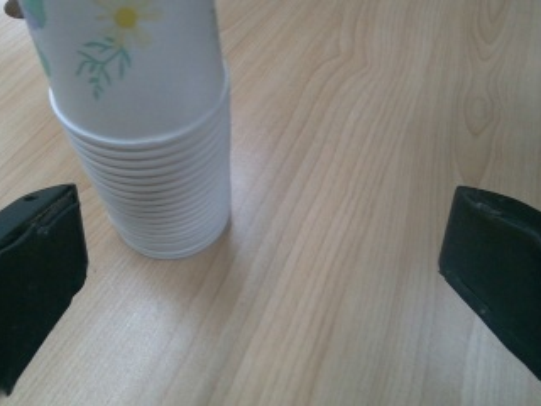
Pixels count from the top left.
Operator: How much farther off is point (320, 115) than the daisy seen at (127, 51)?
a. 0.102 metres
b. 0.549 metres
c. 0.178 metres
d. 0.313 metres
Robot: c.
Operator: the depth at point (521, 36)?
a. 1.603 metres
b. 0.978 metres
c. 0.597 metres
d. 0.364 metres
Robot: d.
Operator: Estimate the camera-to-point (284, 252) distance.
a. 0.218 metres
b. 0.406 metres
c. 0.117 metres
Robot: a.
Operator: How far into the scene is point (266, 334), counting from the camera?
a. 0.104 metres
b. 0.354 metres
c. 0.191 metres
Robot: c.
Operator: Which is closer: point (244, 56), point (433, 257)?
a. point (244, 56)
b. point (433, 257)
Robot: b.
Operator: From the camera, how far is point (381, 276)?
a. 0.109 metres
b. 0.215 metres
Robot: b.
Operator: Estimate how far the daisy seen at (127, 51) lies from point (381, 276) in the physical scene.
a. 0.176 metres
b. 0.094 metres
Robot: a.
